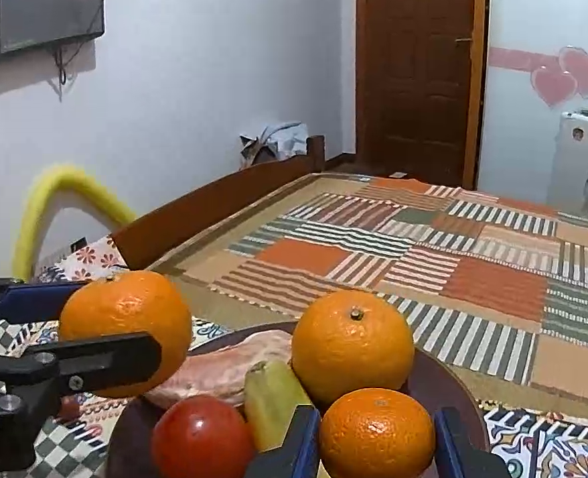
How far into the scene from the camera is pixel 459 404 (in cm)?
18.9

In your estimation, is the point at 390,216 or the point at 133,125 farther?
the point at 133,125

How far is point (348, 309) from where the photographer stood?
0.688ft

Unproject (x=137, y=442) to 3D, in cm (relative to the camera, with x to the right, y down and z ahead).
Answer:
(-8.9, 10.3, 19.4)

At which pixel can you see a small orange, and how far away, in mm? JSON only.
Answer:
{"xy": [377, 442], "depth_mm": 94}

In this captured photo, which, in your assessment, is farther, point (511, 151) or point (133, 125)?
point (511, 151)

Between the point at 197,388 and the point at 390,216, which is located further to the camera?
the point at 390,216

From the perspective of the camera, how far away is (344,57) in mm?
2665

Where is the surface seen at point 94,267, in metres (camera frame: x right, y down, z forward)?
(-0.379, 0.036, 0.718)

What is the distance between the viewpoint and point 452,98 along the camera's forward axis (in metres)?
2.35

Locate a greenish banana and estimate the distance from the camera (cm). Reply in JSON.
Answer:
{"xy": [268, 405], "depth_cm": 17.7}

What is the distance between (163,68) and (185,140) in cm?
33.3

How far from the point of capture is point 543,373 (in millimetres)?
461

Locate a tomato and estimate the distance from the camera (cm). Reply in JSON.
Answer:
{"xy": [203, 445], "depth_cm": 15.6}

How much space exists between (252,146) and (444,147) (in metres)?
1.26

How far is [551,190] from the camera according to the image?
1.42 metres

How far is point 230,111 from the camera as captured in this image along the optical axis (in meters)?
1.90

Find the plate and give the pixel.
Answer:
(453, 398)

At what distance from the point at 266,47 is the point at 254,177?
47.33 inches

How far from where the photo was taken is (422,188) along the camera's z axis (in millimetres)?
1203

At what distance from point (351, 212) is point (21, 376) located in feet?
3.21
